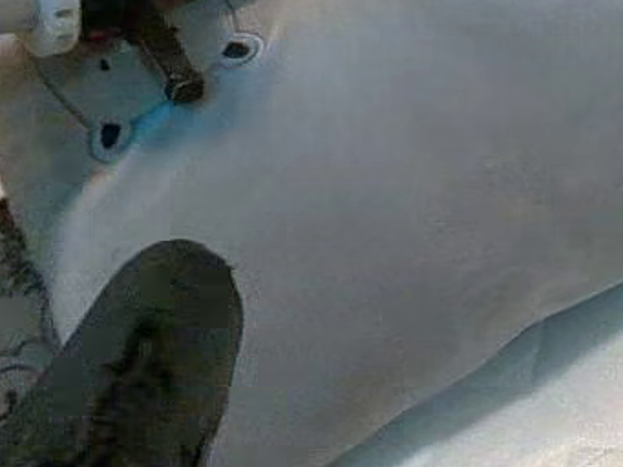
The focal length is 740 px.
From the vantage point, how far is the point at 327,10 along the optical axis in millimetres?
283

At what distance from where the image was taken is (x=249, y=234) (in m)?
0.274

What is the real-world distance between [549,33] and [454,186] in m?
0.073

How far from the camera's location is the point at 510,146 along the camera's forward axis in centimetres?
27.9

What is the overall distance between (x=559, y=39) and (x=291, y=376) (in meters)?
0.167

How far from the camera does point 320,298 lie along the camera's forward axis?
0.899ft

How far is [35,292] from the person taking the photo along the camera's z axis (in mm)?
336

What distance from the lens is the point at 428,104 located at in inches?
10.83

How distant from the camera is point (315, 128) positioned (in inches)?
10.77

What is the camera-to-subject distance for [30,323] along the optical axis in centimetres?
33.4

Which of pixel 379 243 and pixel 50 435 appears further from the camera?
pixel 379 243

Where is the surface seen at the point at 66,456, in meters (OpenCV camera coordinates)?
(-0.020, 0.018, 0.063)

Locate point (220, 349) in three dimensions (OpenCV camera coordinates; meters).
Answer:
(-0.011, 0.014, 0.090)

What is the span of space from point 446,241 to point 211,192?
89 millimetres

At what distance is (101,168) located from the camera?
0.963ft

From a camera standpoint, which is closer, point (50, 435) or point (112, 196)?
point (50, 435)

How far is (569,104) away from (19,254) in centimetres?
23.9

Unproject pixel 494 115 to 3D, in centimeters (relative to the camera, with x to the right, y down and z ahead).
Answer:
(7.0, -4.5, 27.7)

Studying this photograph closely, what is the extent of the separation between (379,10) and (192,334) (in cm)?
22.2

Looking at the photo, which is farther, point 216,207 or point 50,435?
point 216,207

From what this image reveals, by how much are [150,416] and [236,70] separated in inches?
8.83
